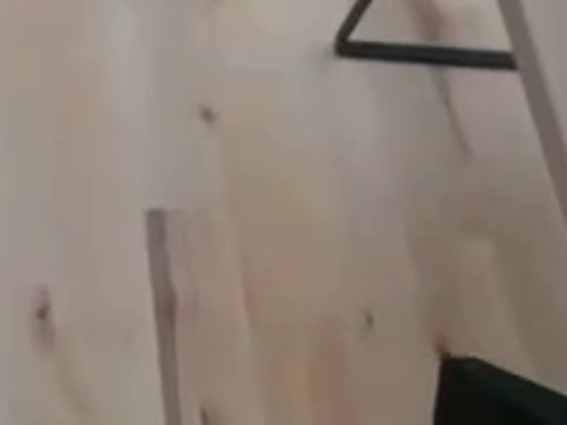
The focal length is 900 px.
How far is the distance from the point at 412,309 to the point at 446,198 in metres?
0.07

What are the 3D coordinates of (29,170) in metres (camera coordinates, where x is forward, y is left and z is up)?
(0.424, 0.124, 0.020)

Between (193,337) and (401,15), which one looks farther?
(401,15)

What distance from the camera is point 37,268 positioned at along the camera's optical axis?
0.40m

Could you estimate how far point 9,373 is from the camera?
371 millimetres

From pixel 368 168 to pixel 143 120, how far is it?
0.12 meters

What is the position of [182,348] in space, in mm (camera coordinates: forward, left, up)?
(402, 47, -61)

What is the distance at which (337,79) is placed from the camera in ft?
1.68

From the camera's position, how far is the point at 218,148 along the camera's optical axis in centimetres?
46.3

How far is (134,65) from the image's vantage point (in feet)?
1.56

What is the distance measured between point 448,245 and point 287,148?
0.09 metres

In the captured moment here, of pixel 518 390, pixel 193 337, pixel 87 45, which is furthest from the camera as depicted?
pixel 87 45

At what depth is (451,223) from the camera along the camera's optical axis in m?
0.48

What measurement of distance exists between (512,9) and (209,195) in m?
0.16

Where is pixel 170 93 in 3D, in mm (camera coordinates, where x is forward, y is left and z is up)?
(473, 61, 63)

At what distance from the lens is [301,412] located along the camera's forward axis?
0.40 m

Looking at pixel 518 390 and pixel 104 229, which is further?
pixel 104 229

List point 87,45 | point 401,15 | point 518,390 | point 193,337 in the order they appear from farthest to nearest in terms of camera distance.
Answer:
point 401,15 → point 87,45 → point 193,337 → point 518,390

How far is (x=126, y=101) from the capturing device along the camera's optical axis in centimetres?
46.2

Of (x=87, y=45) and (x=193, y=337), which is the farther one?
(x=87, y=45)

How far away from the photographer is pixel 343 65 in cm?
51.8

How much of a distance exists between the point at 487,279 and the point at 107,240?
0.19 meters
